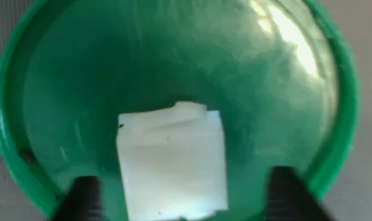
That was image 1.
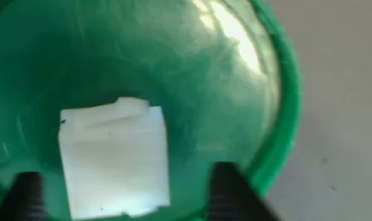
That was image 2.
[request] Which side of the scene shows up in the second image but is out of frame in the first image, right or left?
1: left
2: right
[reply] 2
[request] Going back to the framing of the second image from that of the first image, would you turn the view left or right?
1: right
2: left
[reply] 1
